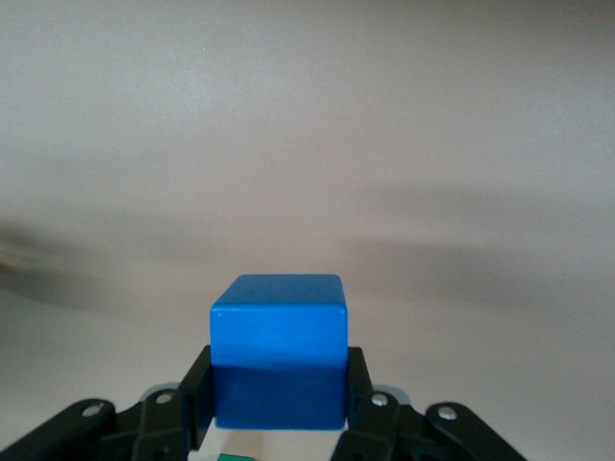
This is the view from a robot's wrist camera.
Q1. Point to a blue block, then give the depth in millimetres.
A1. (279, 356), 138 mm

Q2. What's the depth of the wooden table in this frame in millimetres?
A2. I don't see any wooden table in this image.

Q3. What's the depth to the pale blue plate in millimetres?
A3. This image doesn't seem to have a pale blue plate in it.

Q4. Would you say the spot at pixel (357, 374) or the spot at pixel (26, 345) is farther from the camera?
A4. the spot at pixel (26, 345)

